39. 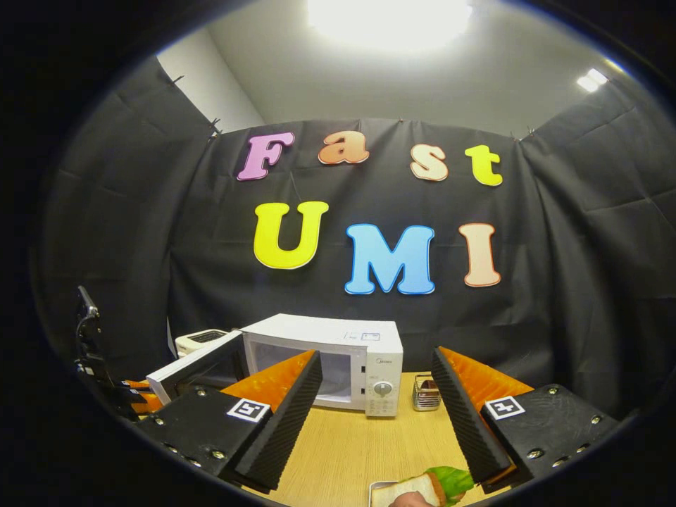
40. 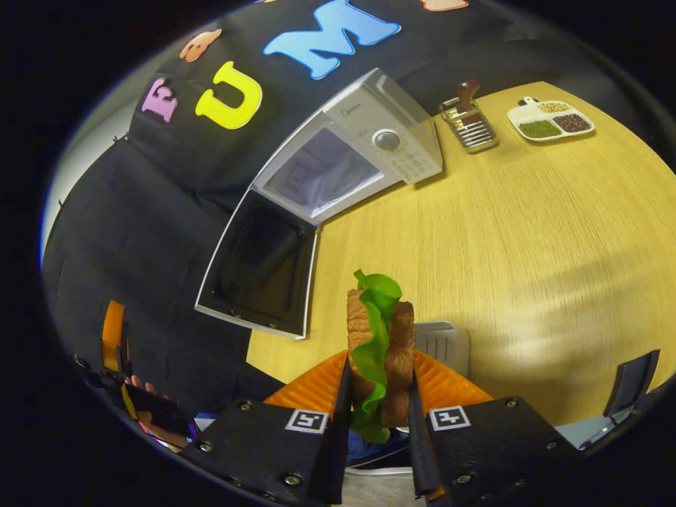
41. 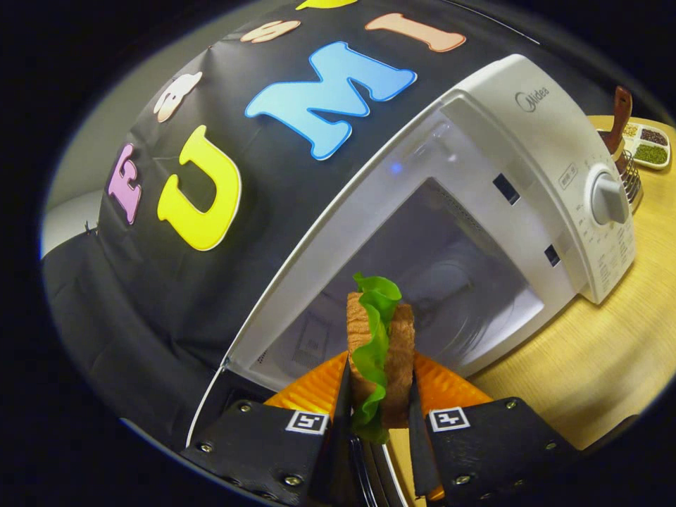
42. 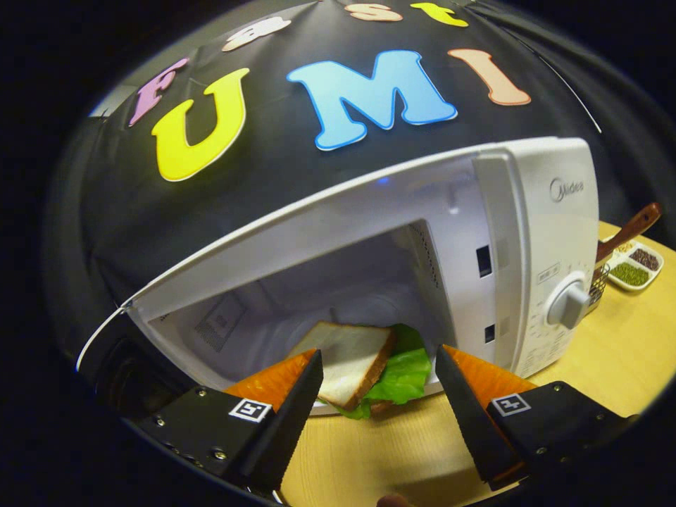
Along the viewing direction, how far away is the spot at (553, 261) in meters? 0.082 m
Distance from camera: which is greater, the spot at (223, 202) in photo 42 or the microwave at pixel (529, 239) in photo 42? the spot at (223, 202) in photo 42
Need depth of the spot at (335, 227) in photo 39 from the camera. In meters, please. 0.884 m
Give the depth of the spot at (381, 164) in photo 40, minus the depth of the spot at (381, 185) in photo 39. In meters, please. -0.491 m
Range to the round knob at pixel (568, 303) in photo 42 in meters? 0.084 m
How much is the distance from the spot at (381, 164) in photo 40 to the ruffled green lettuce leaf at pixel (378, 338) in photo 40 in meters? 0.387 m
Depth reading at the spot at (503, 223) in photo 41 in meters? 0.112 m
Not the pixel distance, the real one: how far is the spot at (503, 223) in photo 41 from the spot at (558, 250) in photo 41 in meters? 0.059 m
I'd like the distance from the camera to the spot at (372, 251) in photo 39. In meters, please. 0.850 m
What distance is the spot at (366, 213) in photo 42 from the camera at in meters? 0.102 m
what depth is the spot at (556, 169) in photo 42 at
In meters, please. 0.063 m
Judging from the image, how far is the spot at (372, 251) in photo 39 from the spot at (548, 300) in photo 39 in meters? 0.816 m
